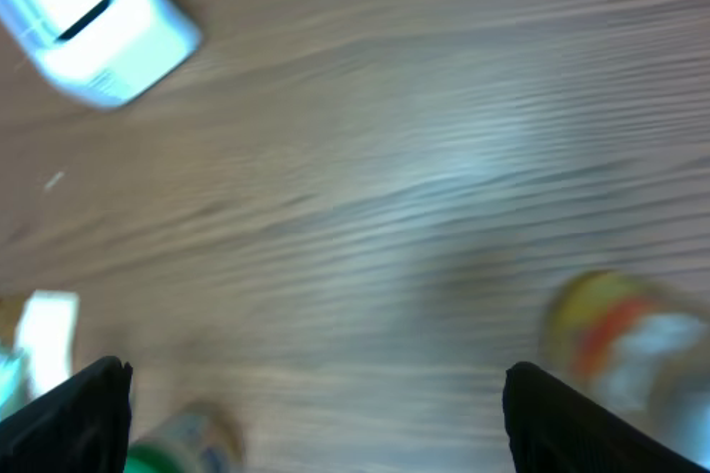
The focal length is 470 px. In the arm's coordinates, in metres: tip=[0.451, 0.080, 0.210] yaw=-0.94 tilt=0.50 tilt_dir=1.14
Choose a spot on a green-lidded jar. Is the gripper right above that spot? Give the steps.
Green-lidded jar: pixel (195, 445)
Where the gripper would land: (414, 271)
Error right in the picture ≈ -0.134 m
Error up in the picture ≈ -0.113 m
Picture right, in the arm's axes = (cos(yaw), sin(yaw)) = (cos(-0.94), sin(-0.94)) = (0.590, -0.808)
Picture up, in the arm's axes = (-sin(yaw), cos(yaw)) = (0.808, 0.590)
Move = error right × picture right + error up × picture up = -0.134 × (0.590, -0.808) + (-0.113) × (0.808, 0.590) = (-0.170, 0.042) m
New position = tip + move = (0.451, 0.080) + (-0.170, 0.042) = (0.281, 0.122) m
Length of the move = √((-0.170)² + 0.042²) = 0.175 m
Lined up (within 0.02 m)? 0.175 ≥ 0.02, so no
